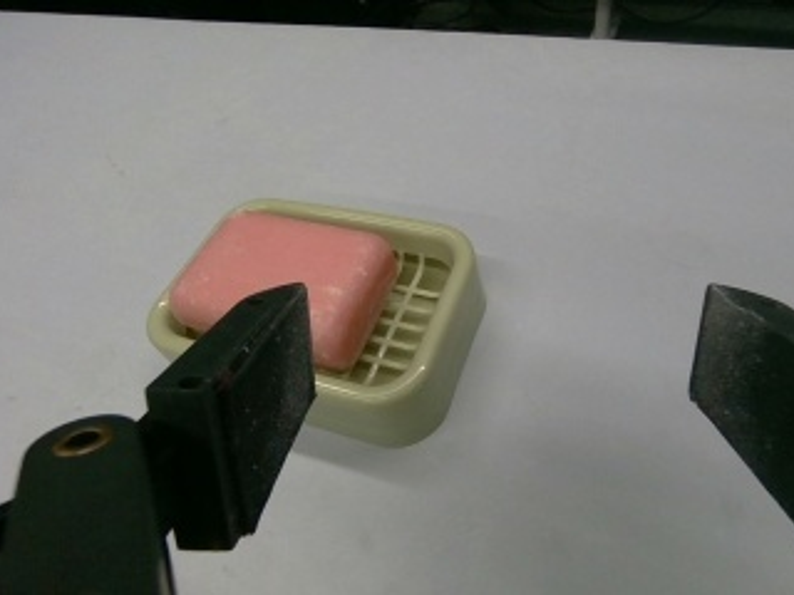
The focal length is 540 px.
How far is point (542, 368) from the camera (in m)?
0.213
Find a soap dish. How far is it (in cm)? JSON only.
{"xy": [383, 402], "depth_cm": 17.9}
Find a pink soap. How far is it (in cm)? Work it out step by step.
Position in the image: (266, 251)
Opposite edges: (197, 255), (380, 310)
Apparent size = √((380 - 197)² + (310 - 255)²) = 191 px
Physical size ≈ 7.6 cm
Distance from the camera = focal length · physical size / apparent size = 540 · 7.6 / 191 = 21.5 cm
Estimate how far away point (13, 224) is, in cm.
31.6
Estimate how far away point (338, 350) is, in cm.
18.9
